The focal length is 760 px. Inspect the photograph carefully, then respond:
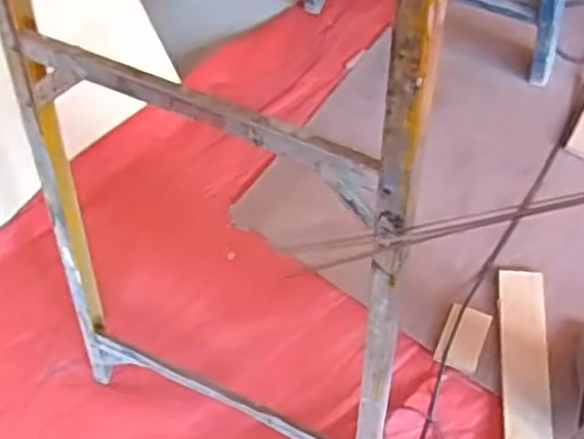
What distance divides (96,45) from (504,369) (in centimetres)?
102.8

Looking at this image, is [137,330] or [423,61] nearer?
[423,61]

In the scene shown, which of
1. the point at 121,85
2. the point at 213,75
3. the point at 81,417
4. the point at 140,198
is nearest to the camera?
the point at 121,85

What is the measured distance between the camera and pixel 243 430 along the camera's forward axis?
1.331 metres

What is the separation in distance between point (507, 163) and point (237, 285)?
58.2cm

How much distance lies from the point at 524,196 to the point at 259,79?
64.5cm

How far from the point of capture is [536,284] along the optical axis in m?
1.417

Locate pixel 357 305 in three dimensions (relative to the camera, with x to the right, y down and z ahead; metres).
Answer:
(0.119, 0.157, 1.388)

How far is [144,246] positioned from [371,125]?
535 millimetres

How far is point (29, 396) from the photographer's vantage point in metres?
1.380

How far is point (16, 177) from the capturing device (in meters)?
1.445

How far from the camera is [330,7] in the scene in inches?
68.19

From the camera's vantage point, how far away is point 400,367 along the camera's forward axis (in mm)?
1335

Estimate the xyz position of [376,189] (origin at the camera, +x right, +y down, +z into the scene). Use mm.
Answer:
(78, -28, 706)

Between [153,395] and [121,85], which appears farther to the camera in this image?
[153,395]

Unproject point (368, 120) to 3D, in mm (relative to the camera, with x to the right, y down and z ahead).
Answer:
(160, -207, 1608)

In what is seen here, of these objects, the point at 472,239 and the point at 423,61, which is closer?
the point at 423,61

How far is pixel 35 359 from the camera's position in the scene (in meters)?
1.406

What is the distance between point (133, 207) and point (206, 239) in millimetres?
160

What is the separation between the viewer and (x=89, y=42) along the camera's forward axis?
1571 millimetres

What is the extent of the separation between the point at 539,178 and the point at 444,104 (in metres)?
0.242

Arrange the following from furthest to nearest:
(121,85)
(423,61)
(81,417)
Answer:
(81,417), (121,85), (423,61)

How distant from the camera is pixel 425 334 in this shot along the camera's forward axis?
4.728 ft
